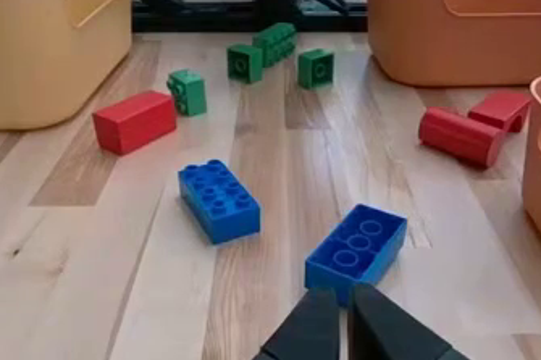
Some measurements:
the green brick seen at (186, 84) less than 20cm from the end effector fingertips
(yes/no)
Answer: No.
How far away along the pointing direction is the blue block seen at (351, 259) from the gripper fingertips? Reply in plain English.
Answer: The fingertips would come level with the blue block seen at (351, 259) after a forward move of 16.0cm.
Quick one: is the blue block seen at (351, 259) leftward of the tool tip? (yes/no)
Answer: No.
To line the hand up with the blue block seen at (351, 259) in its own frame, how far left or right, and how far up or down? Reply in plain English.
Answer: In the gripper's own frame, pointing the fingers straight at the blue block seen at (351, 259) calls for a shift of 2.5cm right and 6.3cm down.
